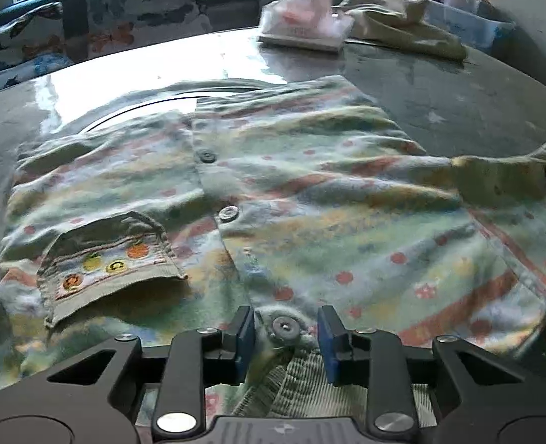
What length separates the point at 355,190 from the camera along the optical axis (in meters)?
0.243

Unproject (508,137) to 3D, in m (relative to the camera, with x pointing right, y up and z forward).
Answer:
(0.247, 0.090, 0.330)

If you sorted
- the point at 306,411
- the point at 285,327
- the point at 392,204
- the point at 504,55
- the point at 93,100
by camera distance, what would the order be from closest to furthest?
1. the point at 306,411
2. the point at 285,327
3. the point at 392,204
4. the point at 93,100
5. the point at 504,55

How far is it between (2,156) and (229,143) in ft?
0.772

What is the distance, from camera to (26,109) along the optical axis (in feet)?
1.223

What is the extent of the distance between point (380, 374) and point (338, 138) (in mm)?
259

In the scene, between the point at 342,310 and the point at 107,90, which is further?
the point at 107,90

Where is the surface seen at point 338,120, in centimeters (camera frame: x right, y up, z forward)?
(5.9, 9.1, 32.4)

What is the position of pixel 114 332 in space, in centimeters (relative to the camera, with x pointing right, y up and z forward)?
(-7.6, -5.3, 16.2)

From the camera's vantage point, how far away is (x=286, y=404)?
13.7 centimetres

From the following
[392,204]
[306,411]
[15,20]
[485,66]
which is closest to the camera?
[306,411]

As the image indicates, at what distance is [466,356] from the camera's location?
0.080 m

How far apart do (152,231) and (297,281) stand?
0.314ft

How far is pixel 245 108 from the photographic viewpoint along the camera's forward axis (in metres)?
0.344

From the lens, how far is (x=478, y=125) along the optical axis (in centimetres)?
34.4

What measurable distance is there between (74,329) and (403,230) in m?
0.194

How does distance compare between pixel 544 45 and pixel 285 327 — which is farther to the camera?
pixel 544 45

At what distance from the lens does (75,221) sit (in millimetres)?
224

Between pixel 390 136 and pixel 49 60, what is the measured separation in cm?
160.2

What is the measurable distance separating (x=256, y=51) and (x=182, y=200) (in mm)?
328

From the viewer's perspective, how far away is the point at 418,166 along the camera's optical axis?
0.841 feet

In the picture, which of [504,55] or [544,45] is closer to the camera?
[544,45]

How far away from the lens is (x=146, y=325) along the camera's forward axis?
0.555 feet
